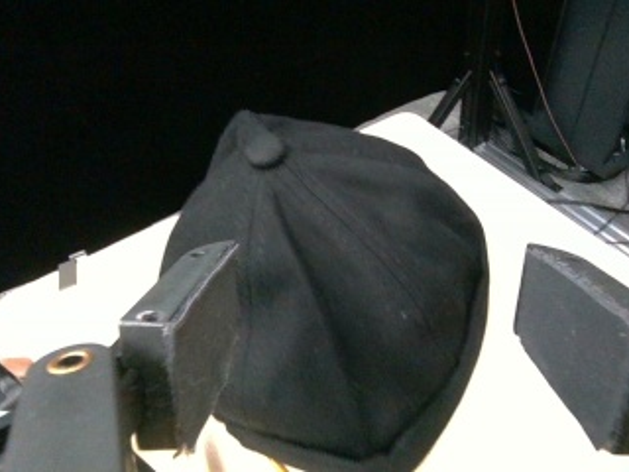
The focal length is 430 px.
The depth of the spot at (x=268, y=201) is 17 cm.
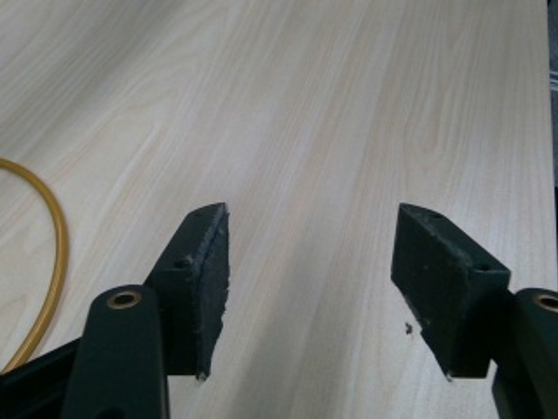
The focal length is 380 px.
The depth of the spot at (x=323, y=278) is 18 cm.
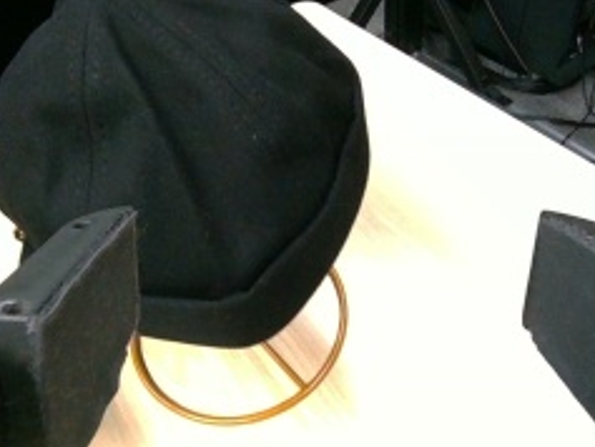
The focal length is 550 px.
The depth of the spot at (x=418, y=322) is 38 cm.
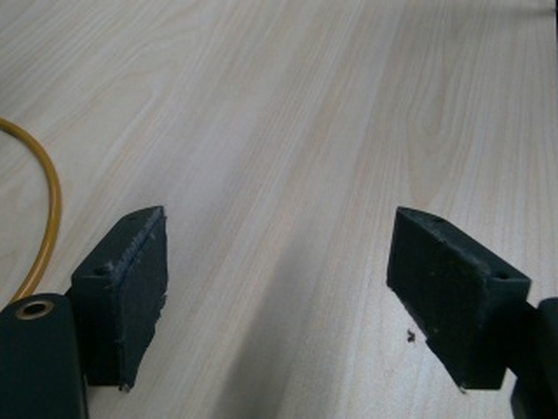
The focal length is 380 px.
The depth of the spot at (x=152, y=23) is 25 cm.
